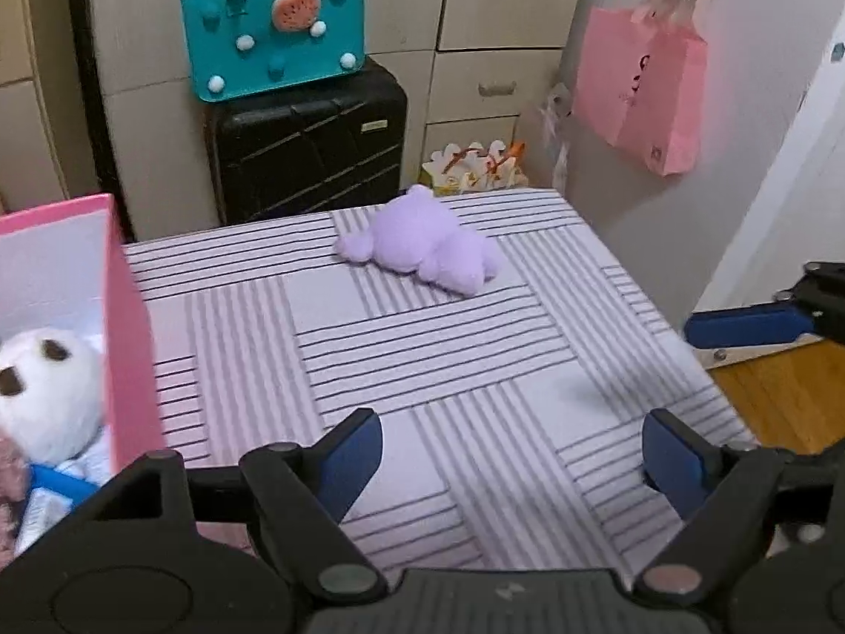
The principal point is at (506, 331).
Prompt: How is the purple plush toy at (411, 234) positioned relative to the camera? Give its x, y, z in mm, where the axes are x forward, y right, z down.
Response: [396, -68, -39]

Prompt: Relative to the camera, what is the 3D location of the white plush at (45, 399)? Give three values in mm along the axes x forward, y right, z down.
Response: [203, -232, 56]

